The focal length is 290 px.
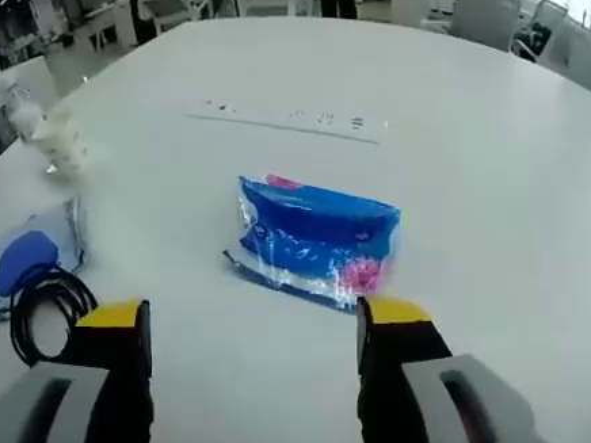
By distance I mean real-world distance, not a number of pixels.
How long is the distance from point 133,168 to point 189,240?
15.2 cm

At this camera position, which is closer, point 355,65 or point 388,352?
point 388,352

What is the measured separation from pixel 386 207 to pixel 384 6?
305.8cm

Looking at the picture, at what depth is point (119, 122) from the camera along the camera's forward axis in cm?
39.6

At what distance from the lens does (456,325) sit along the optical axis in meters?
0.193

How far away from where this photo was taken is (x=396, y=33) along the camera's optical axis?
617mm

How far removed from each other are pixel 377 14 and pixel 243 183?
3.100 metres

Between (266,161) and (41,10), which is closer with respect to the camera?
(266,161)

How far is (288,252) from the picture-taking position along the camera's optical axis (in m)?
0.235

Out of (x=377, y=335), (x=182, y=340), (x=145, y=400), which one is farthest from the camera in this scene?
(x=182, y=340)

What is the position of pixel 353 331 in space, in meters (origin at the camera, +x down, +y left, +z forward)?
(0.082, -0.044, 0.200)

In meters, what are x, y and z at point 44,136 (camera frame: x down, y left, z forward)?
(-0.100, 0.322, 0.252)

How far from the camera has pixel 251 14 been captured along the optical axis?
1889 millimetres

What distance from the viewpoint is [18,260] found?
0.213 m

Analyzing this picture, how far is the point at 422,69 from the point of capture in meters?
0.464

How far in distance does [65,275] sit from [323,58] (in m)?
0.549

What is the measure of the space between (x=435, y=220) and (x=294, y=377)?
7.35 inches

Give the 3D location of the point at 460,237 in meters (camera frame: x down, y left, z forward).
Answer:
(0.020, -0.157, 0.241)

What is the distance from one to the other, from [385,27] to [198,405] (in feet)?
2.935

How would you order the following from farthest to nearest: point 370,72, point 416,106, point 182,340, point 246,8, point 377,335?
point 246,8
point 370,72
point 416,106
point 182,340
point 377,335

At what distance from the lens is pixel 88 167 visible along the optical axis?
328 mm

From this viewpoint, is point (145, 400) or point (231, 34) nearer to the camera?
point (145, 400)

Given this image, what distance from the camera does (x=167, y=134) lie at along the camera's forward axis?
0.361 meters
